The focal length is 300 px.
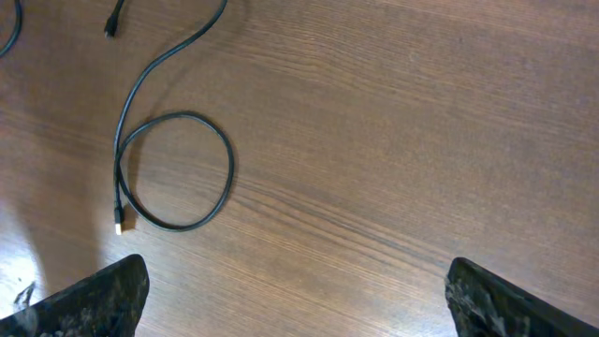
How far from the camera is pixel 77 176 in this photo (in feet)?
1.264

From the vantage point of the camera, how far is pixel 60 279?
1.247 feet

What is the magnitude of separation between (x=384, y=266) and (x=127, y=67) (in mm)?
392

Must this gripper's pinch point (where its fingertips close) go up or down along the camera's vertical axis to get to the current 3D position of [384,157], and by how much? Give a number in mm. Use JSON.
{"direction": "up", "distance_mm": 45}

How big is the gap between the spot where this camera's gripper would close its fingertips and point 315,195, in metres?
0.245

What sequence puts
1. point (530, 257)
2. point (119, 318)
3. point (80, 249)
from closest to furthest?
point (119, 318), point (530, 257), point (80, 249)

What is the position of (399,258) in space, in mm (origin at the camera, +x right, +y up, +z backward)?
(108, -97, -321)

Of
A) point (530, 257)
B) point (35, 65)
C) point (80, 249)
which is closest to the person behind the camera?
point (530, 257)

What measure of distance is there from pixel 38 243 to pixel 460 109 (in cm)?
53.5

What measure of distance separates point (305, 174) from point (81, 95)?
1.020 ft

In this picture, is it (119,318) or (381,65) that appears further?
(381,65)

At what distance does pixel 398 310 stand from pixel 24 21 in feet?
1.972

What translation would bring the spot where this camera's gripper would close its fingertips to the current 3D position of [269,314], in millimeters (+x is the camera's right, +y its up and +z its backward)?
(-31, -129, -244)

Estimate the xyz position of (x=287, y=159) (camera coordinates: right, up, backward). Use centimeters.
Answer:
(-1.0, 0.9, -34.6)

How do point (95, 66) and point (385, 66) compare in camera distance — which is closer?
point (385, 66)

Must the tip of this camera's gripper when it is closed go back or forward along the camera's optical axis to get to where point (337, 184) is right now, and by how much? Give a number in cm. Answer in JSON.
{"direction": "forward", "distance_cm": 24.1}

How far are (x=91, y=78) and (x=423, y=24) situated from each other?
0.414m

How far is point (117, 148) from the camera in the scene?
376mm

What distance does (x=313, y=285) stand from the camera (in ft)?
1.093

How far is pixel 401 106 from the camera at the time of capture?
13.05 inches

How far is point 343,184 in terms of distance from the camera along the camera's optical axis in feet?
1.099

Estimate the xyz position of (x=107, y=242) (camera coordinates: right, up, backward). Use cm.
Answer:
(-23.5, -9.4, -37.3)

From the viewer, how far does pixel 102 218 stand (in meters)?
0.376

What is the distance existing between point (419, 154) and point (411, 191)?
0.132 feet

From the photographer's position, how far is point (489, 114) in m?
0.317

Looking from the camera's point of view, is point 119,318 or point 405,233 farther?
point 405,233

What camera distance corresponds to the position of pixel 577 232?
29.8 cm
